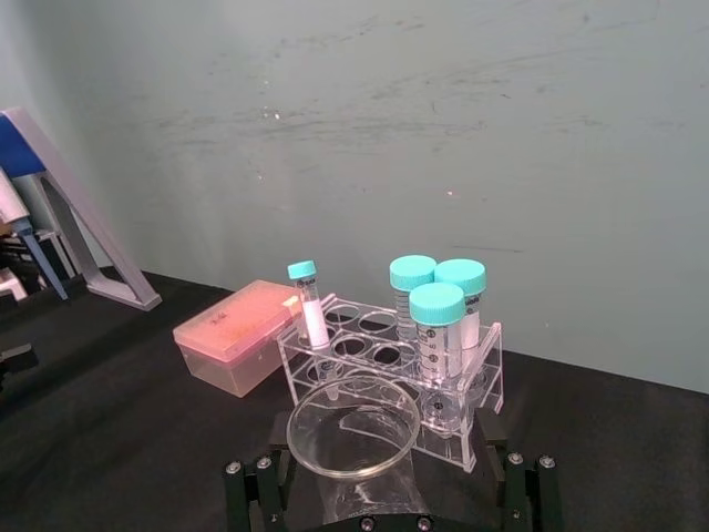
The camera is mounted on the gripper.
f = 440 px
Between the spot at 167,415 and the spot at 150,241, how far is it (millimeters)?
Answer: Roughly 966 mm
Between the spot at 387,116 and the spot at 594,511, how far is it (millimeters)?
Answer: Roughly 565 mm
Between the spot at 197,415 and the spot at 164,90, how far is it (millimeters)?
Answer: Roughly 785 mm
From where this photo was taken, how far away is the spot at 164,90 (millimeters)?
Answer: Roughly 924 mm
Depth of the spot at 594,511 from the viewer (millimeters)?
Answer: Roughly 261 mm
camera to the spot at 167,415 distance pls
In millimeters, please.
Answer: Roughly 395 mm
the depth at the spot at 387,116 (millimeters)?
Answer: Roughly 670 mm
